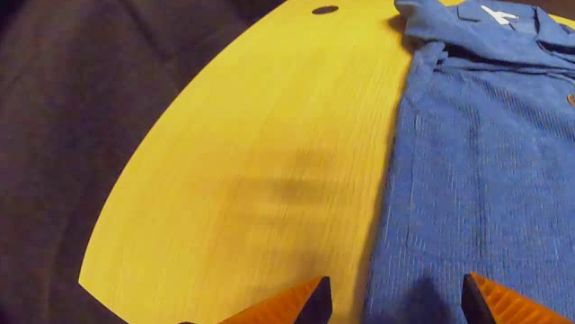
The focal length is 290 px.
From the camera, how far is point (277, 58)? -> 40.4 centimetres
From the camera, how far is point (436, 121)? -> 23.1 centimetres
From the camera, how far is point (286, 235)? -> 21.5 centimetres
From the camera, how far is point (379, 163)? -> 22.7 centimetres
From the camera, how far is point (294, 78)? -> 35.0 centimetres
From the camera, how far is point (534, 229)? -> 14.1 centimetres
